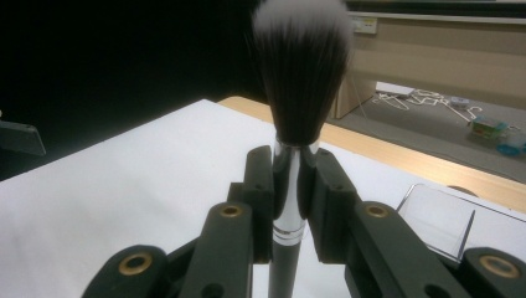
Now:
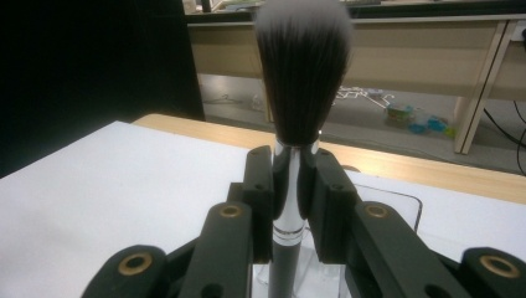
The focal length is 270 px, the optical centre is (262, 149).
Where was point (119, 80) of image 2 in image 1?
[199, 58]
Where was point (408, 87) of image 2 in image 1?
[511, 101]
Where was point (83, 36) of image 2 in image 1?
[175, 13]
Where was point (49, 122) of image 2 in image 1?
[137, 91]
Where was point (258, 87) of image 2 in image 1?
hidden
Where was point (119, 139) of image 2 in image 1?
[208, 118]
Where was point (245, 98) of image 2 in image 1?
hidden
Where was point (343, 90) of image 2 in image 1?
[419, 94]
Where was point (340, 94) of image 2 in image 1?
[416, 100]
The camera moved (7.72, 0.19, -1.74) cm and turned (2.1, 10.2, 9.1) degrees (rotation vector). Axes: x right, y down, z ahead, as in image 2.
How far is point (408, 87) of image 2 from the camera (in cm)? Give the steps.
Same point in image 1: (511, 101)
Lens distortion: small
With the camera's turn undone = (511, 101) rotated by (-2.1, -10.2, -9.1) degrees = (425, 86)
Shift in x = 425 - 408 = 17 px
Pixels from centre = 425 - 262 = 163 px
Depth = (focal length * move right - pixels from centre * move ahead) / shift = (270 * 7.72 - 163 * (-1.74)) / 17 = (2084.4 - (-283.62)) / 17 = 2368.02 / 17 = 139.3 cm
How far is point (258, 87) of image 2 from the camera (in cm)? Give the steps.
Same point in image 1: hidden, so can't triangulate
Depth by eye: about 251.1 cm
